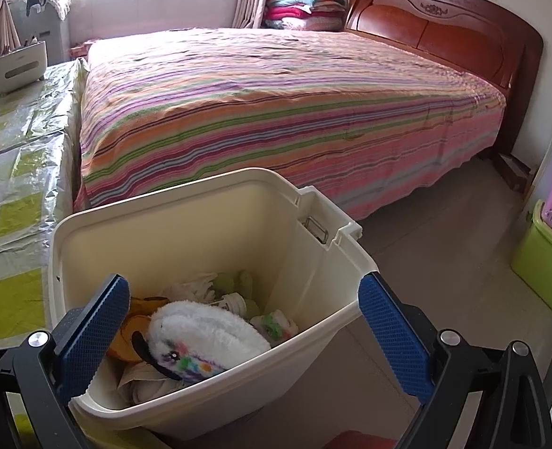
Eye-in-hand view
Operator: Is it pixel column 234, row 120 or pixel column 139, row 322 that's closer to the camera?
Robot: Pixel column 139, row 322.
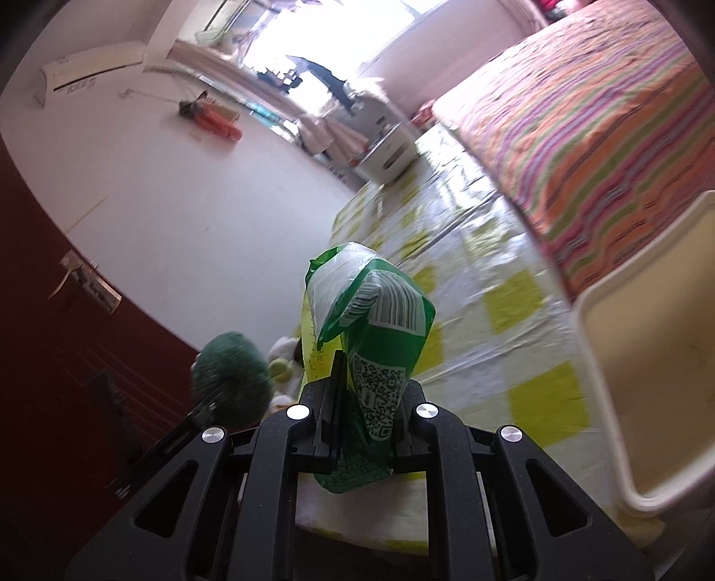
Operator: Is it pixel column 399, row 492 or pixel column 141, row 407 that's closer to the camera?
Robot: Pixel column 399, row 492.
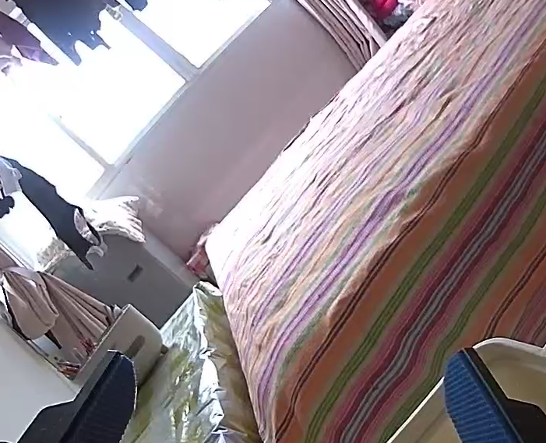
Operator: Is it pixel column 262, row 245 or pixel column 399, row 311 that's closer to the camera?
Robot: Pixel column 399, row 311.
